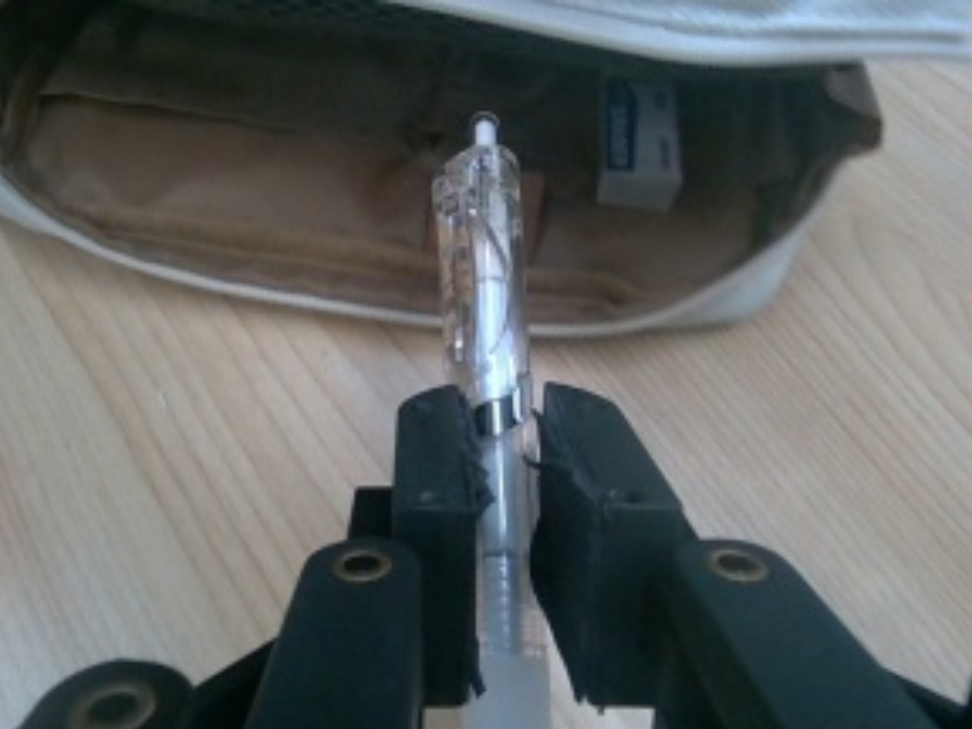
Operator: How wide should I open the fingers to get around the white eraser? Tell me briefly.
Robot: 1.7 centimetres wide.
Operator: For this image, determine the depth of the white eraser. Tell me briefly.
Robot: The camera is 17.5 centimetres from the white eraser.
